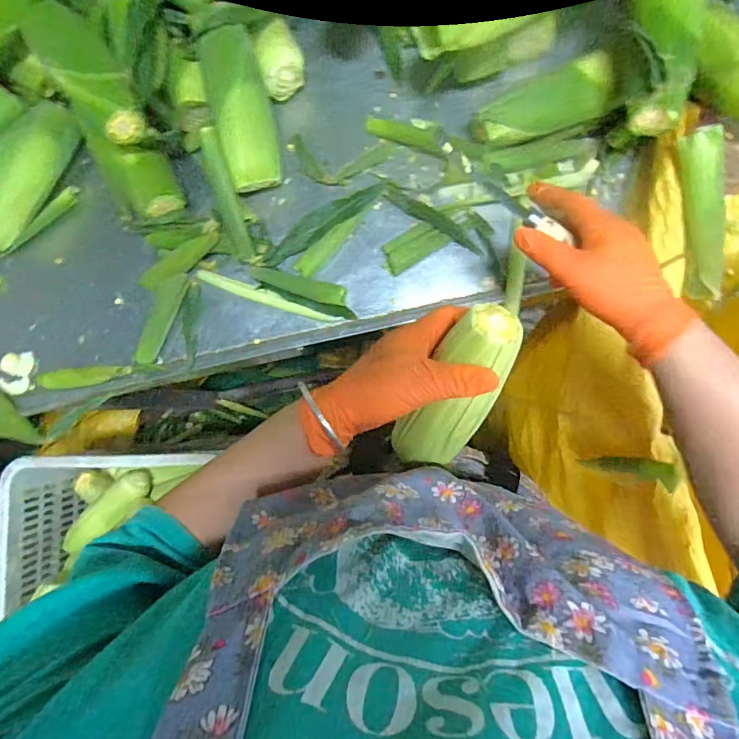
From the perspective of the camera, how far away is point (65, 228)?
653mm

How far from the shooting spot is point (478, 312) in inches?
13.69

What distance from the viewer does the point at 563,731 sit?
17.4 centimetres

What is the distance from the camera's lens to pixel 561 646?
19.8cm

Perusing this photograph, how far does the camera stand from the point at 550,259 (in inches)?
15.57

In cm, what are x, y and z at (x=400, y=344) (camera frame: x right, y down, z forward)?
(2.4, -1.9, 37.3)

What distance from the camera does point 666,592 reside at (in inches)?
9.36

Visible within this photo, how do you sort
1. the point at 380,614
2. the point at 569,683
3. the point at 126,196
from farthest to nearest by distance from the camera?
the point at 126,196 → the point at 380,614 → the point at 569,683

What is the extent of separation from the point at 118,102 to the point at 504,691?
0.636m

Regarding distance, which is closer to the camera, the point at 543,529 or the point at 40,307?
the point at 543,529

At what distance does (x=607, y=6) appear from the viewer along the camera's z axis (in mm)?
557

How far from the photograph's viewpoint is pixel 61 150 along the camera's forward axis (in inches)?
24.54

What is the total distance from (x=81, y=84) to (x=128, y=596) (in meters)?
0.528

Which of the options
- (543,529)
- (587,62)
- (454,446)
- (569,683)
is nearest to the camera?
(569,683)

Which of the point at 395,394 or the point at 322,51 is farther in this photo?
the point at 322,51

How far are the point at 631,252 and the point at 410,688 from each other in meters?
0.340

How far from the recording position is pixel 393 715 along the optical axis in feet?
0.586

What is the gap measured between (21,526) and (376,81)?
0.934 metres

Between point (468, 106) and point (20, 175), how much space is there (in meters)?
0.579

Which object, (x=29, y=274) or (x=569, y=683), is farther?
(x=29, y=274)

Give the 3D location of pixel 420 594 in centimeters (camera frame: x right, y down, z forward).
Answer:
(2.4, 10.6, 22.6)

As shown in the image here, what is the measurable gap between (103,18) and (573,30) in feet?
1.766

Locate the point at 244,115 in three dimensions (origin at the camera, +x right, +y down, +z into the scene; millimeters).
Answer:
(-146, -298, 562)
